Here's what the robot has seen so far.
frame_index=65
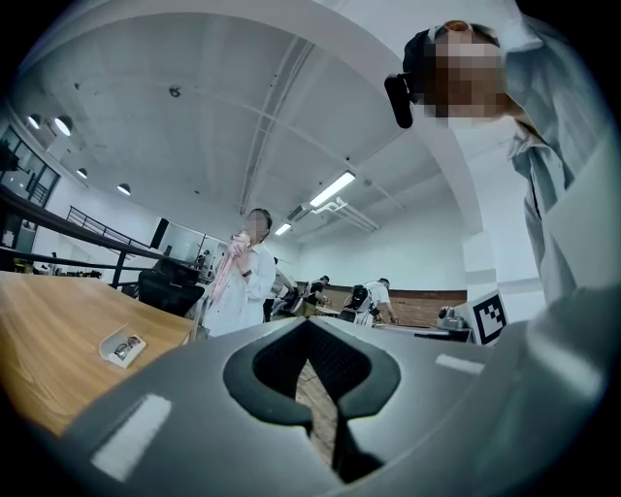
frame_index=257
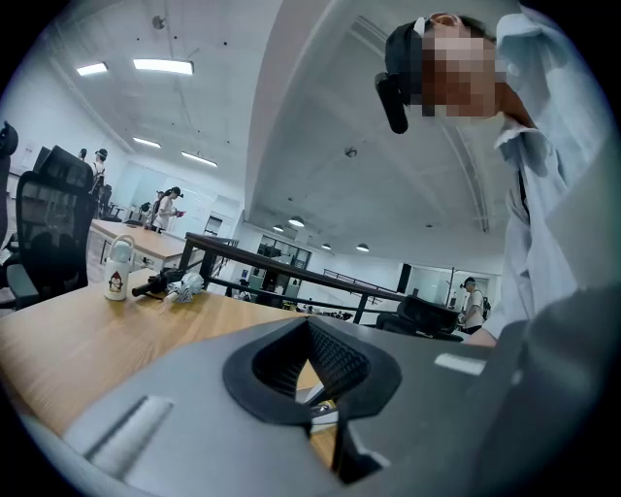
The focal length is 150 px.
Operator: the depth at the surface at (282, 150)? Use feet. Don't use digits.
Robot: Eleven feet.
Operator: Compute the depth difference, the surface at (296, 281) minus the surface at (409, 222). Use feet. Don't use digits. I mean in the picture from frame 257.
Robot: Fourteen feet.
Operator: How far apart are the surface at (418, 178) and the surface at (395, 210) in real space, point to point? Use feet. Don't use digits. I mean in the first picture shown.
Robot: Three feet.
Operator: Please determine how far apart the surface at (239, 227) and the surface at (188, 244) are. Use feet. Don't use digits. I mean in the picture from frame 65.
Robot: Seven feet.
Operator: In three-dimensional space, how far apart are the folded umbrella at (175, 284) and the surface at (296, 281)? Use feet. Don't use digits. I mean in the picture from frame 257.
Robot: Twenty-nine feet.
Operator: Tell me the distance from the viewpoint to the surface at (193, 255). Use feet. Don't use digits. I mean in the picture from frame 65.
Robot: Sixteen feet.
